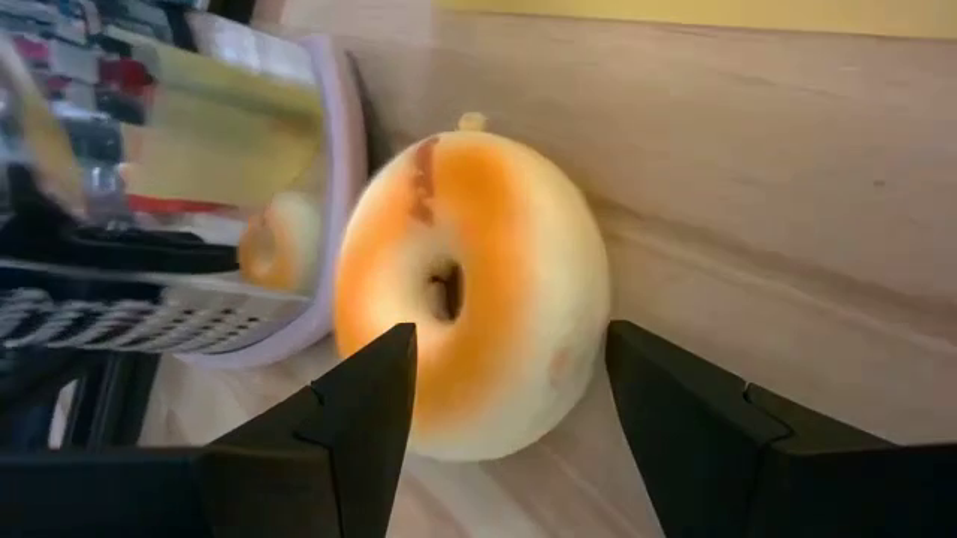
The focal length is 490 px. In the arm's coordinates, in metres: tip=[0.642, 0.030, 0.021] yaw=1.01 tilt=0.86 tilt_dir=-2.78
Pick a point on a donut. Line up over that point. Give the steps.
Donut: at (473, 260)
Where the gripper would land: (524, 346)
Error right in the image: about -0.006 m
Error up in the image: about 0.019 m
Image right, in the arm's axes = (cos(yaw), sin(yaw)) = (cos(1.01), sin(1.01)) = (0.532, 0.847)
Image up, in the arm's axes = (-sin(yaw), cos(yaw)) = (-0.847, 0.532)
Move = error right * image right + error up * image up = -0.006 * (0.532, 0.847) + 0.019 * (-0.847, 0.532) = (-0.019, 0.005) m
Goal = tip + move = (0.642, 0.030) + (-0.019, 0.005) = (0.623, 0.035) m
Distance to move = sqrt((-0.019)^2 + 0.005^2) = 0.01965 m
Lined up to begin with (within 0.02 m)? 0.01965 < 0.02, so yes
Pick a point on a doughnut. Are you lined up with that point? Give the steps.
Doughnut: at (280, 247)
Where the gripper would land: (524, 346)
Error right in the image: about -0.084 m
Error up in the image: about 0.029 m
Image right, in the arm's axes = (cos(yaw), sin(yaw)) = (cos(1.01), sin(1.01)) = (0.532, 0.847)
Image up, in the arm's axes = (-sin(yaw), cos(yaw)) = (-0.847, 0.532)
Move = error right * image right + error up * image up = -0.084 * (0.532, 0.847) + 0.029 * (-0.847, 0.532) = (-0.069, -0.056) m
Goal = tip + move = (0.642, 0.030) + (-0.069, -0.056) = (0.573, -0.026) m
Distance to move = sqrt((-0.069)^2 + (-0.056)^2) = 0.089 m
Lined up (within 0.02 m)? 0.089 >= 0.02, so no
